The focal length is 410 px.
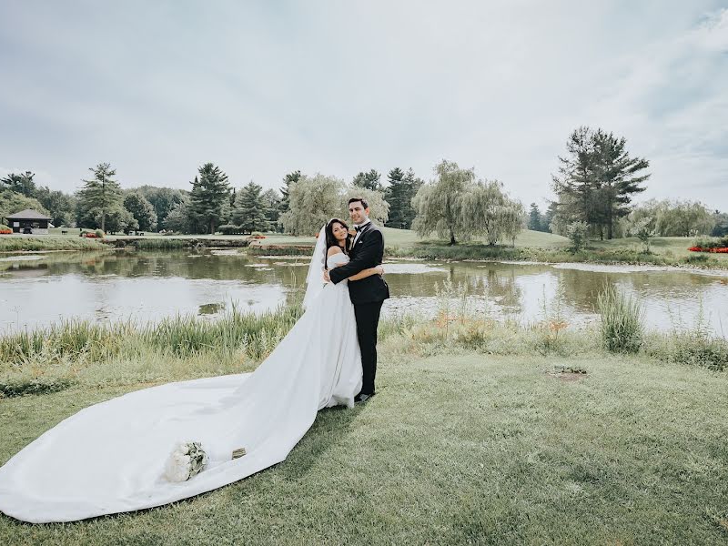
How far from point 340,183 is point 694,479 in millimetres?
38623

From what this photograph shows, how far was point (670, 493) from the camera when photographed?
110 inches

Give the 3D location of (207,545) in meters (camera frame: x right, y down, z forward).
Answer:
(-0.93, 1.63, 2.45)

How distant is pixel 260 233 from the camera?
59.2m

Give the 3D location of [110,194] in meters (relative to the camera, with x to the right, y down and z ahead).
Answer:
(-33.14, -10.32, 54.00)

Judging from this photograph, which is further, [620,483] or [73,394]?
[73,394]

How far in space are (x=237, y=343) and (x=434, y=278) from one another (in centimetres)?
1413

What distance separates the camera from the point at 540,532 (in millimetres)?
2476

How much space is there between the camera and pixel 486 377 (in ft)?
16.9

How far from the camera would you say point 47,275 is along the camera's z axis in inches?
809

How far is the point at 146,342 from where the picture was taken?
7.79 m

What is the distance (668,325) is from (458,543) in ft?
35.5

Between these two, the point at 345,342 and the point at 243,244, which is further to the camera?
the point at 243,244

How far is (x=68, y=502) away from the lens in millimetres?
2774

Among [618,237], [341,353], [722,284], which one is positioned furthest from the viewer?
[618,237]

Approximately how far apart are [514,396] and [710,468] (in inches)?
68.7

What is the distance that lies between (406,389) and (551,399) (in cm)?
161

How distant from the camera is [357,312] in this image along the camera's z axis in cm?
475

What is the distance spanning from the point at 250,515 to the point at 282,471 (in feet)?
1.66

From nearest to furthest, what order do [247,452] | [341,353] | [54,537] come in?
[54,537] → [247,452] → [341,353]

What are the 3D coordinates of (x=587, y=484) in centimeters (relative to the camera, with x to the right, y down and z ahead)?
(163, 154, 292)

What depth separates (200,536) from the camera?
2.53 metres

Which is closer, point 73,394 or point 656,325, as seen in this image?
point 73,394
